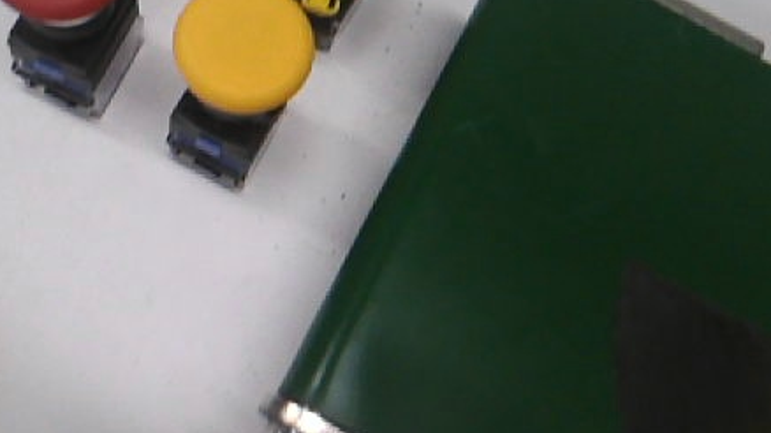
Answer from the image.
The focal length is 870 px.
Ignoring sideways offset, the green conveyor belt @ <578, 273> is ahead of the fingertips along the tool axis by 4.2 inches.
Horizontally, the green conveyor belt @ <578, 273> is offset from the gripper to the right.
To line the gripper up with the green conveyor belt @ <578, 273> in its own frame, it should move 3.0 inches right and 1.6 inches down.
